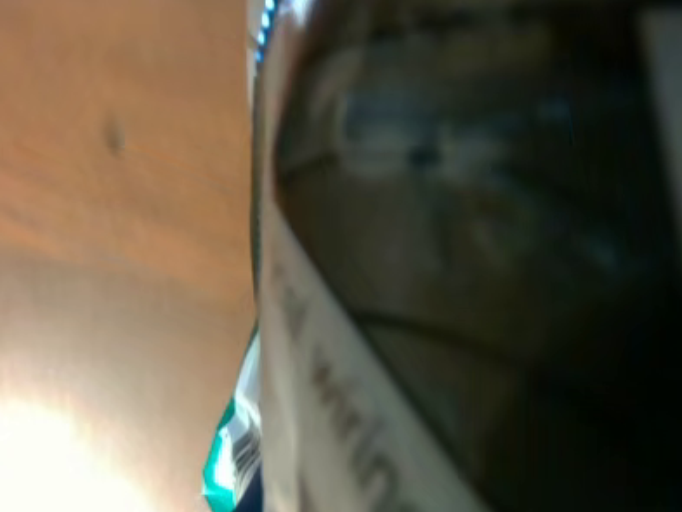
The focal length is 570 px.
How far from the camera would you say point 200,252 is? Answer: Around 37.9 cm.
How far from the camera would you say point 7,342 is? Answer: Around 35.1 cm.
How far from the camera would you say point 169,219 is? Answer: Around 37.5 cm.
How far from the camera would you say point 96,150 is? Answer: Around 36.4 cm.
How far from the camera would you say point 45,339 is? Answer: Around 35.7 cm.
How far from the camera would you say point 21,347 is? Answer: Around 35.3 cm.
